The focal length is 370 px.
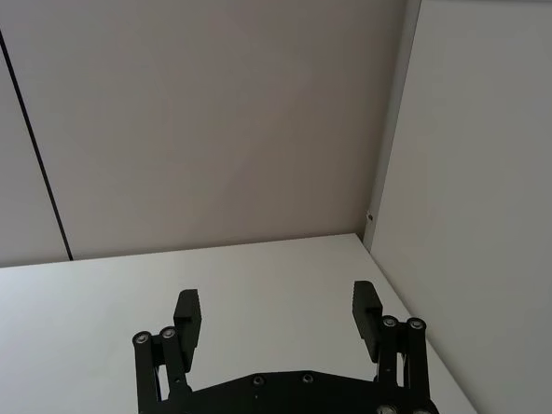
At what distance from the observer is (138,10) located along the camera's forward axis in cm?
37.2

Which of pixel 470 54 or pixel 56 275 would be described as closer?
pixel 470 54

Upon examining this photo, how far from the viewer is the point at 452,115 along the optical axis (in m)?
0.356

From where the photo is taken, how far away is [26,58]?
0.374m

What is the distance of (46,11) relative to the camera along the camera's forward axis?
0.356 metres

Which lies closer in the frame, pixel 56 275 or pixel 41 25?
pixel 41 25

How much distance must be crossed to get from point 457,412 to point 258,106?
1.271ft

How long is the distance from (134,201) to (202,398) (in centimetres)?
42.0

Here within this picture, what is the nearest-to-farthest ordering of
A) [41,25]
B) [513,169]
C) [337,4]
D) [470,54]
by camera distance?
[513,169] < [470,54] < [41,25] < [337,4]

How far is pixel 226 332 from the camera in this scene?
0.419 meters

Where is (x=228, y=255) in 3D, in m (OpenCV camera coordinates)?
(-0.069, 0.071, 0.533)

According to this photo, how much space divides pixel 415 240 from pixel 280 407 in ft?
1.224

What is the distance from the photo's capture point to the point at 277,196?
0.528 meters

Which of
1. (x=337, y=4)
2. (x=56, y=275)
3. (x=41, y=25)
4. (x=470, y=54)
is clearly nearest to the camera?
(x=470, y=54)

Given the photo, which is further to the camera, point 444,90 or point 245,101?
point 245,101

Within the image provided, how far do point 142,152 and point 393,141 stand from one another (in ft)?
1.031

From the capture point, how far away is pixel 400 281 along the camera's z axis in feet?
1.560

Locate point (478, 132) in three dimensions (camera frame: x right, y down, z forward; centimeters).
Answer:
(18.0, -6.6, 32.8)

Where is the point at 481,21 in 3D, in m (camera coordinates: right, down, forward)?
(0.175, -0.157, 0.312)

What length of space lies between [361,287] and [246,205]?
0.372 m

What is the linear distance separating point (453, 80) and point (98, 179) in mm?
418

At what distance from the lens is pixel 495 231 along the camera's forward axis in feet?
1.050

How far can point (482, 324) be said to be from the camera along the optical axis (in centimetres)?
34.4
